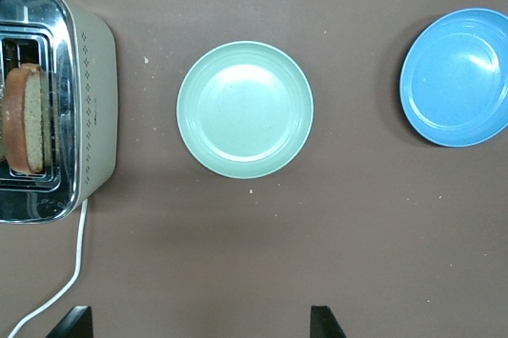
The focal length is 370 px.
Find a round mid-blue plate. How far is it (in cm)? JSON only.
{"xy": [464, 76], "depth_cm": 55.0}
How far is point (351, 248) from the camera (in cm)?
61.8
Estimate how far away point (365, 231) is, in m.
0.611
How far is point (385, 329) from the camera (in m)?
0.657
